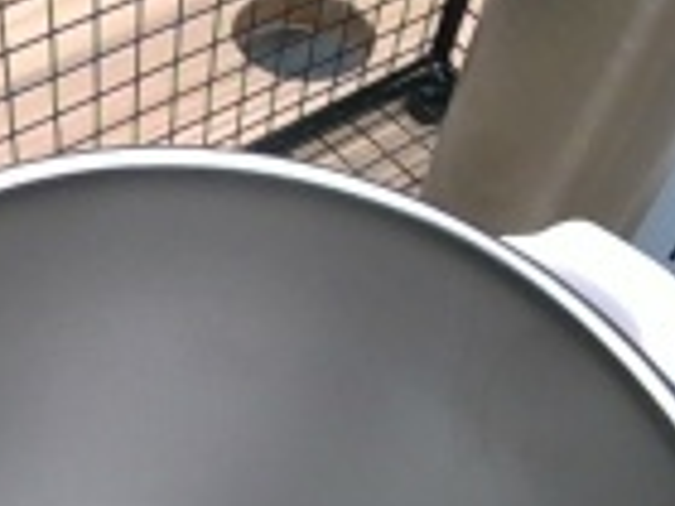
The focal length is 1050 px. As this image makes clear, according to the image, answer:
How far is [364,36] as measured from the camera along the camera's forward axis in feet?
1.261

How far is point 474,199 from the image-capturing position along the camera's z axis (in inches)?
7.23

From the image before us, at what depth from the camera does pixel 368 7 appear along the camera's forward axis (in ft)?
1.292

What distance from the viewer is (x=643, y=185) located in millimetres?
155

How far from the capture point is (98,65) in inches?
12.94

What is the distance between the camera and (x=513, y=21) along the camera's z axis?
0.544 ft
